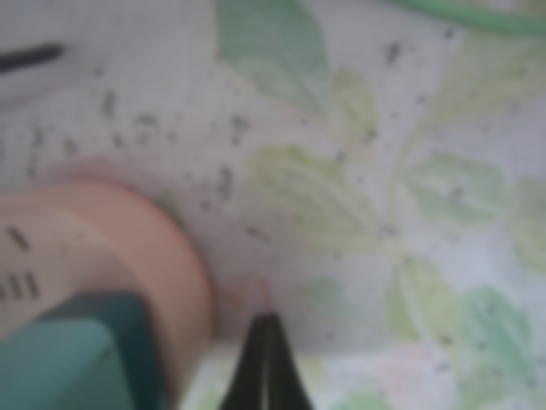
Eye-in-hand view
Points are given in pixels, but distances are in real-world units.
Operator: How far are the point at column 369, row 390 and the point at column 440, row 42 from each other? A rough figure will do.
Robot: ~5 in
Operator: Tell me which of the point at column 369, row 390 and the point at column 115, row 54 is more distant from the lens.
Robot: That would be the point at column 369, row 390.
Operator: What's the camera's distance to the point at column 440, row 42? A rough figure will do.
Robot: Approximately 3 in.
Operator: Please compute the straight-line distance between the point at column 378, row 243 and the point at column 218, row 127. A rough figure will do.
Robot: About 3 in.
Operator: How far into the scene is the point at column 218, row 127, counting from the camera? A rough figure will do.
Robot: Roughly 3 in from the viewpoint.
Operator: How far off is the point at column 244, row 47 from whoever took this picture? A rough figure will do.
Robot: 3 in from the camera.
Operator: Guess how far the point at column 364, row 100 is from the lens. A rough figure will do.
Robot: The depth is 3 in.
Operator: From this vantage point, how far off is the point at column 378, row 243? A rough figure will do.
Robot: Looks like 4 in.
